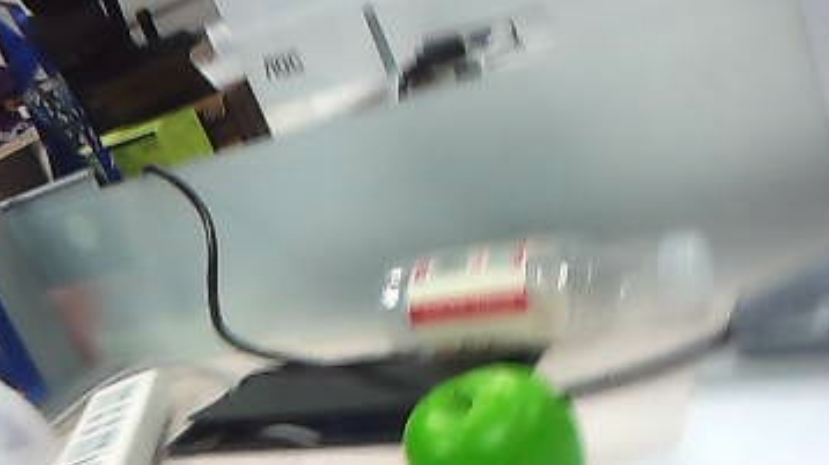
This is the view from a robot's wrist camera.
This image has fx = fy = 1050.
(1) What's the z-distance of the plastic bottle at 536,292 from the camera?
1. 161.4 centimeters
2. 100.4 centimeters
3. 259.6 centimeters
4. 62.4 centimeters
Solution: 4
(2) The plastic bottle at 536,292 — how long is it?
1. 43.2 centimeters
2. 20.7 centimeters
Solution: 2
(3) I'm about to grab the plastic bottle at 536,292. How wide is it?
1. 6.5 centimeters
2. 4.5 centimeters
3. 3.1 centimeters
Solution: 1
